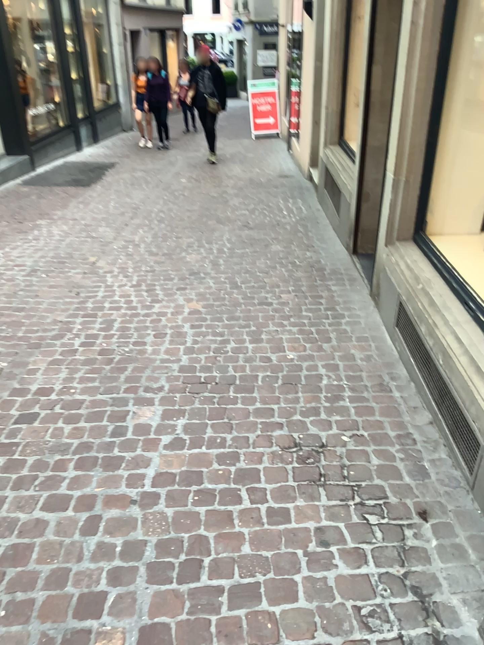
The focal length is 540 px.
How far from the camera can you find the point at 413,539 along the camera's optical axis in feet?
5.75

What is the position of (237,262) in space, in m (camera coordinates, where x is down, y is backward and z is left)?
(-0.44, -4.41, 0.03)

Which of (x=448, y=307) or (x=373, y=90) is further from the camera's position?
(x=373, y=90)

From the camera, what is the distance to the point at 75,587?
164 centimetres

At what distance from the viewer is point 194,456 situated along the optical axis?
2.19 m

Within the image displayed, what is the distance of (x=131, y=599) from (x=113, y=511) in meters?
0.38

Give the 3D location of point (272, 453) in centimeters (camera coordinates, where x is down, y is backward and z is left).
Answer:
(56, -219, -13)

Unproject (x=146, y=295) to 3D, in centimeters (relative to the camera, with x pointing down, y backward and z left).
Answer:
(-15, -383, 68)

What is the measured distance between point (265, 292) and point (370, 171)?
1.20 m

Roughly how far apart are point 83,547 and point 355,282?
2.71m

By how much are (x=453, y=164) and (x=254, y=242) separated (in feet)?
7.27

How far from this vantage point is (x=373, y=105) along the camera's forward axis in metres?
3.77

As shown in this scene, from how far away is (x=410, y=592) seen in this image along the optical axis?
1581 millimetres

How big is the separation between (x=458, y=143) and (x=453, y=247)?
55cm

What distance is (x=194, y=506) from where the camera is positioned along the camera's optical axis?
1.93 meters

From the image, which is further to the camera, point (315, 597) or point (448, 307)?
point (448, 307)

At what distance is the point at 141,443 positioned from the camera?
7.48 ft

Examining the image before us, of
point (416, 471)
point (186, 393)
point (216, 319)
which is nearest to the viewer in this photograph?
point (416, 471)

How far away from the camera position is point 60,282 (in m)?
4.12

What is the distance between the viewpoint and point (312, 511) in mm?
1884

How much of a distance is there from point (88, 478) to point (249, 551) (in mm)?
722

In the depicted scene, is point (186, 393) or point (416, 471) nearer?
point (416, 471)

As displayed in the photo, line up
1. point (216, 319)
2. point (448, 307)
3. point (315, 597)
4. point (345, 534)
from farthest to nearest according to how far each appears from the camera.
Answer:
point (216, 319) → point (448, 307) → point (345, 534) → point (315, 597)
